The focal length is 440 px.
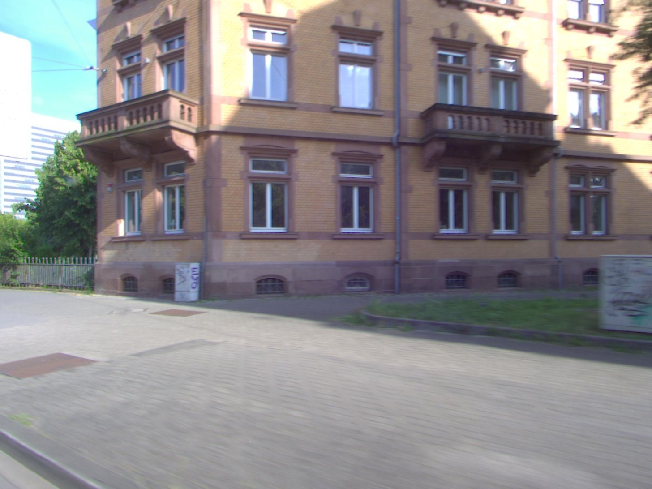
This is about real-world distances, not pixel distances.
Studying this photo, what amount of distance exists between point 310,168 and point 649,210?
1315cm

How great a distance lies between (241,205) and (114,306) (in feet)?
13.6

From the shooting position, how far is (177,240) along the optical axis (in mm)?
13253

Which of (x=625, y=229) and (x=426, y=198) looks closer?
(x=426, y=198)

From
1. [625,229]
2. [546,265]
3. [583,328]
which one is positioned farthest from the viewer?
[625,229]

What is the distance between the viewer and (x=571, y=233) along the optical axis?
50.3ft

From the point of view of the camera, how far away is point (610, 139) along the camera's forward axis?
1584 centimetres

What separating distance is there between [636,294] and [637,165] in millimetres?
13238

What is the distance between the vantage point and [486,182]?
14.4m

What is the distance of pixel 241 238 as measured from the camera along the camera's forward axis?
1264 cm

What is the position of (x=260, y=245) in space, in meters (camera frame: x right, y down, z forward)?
(-1.87, 0.04, 12.78)

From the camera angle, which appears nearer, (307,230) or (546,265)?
(307,230)

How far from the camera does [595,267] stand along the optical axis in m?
15.5

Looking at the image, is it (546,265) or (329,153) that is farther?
(546,265)

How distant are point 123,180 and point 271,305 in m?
7.53

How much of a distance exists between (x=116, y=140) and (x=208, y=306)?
6194mm

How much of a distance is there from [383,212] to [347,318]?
602 centimetres

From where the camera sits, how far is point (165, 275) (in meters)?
13.5

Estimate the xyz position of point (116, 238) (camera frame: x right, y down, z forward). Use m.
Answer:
(-6.83, -0.20, 14.66)

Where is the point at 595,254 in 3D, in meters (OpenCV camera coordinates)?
(9.82, 0.33, 15.60)

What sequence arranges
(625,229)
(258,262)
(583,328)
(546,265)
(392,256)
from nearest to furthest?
(583,328) < (258,262) < (392,256) < (546,265) < (625,229)

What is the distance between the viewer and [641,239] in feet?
52.8

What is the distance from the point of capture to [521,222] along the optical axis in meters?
14.8
